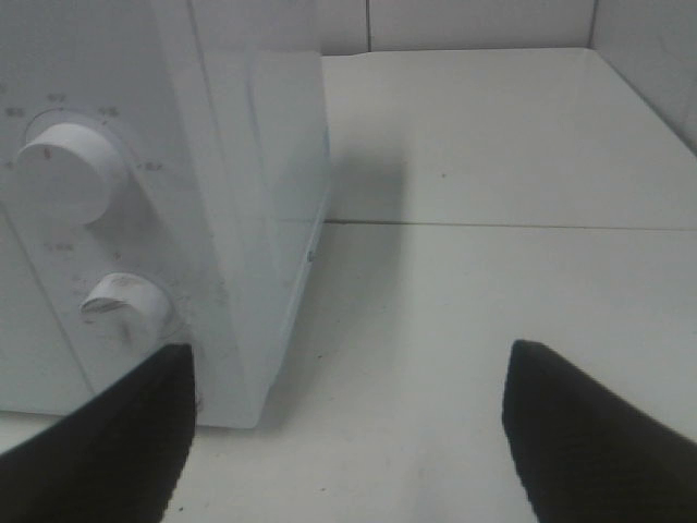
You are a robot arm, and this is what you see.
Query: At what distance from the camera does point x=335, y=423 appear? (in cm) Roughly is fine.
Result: 33
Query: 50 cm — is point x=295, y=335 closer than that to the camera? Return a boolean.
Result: true
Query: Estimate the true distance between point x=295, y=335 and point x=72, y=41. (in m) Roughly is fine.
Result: 0.25
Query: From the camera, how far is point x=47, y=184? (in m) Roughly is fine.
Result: 0.21
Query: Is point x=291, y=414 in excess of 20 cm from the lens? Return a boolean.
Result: true
